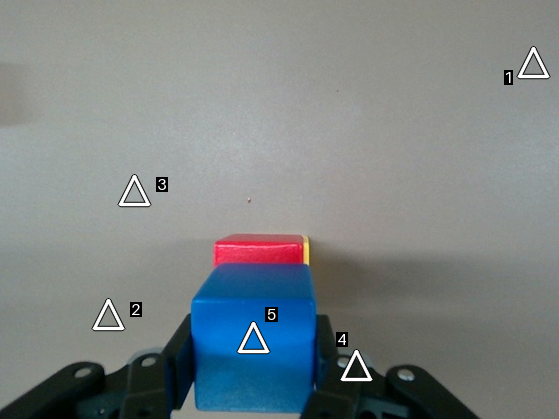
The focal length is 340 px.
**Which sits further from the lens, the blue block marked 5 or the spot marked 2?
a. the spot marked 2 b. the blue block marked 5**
a. the spot marked 2

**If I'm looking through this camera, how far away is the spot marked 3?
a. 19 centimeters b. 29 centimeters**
b. 29 centimeters

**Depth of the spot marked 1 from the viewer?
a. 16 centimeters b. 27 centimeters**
b. 27 centimeters

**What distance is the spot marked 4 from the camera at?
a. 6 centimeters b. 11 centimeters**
b. 11 centimeters

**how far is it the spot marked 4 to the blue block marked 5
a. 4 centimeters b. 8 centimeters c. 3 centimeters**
a. 4 centimeters

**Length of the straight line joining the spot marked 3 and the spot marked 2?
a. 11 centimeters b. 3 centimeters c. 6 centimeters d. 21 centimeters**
a. 11 centimeters

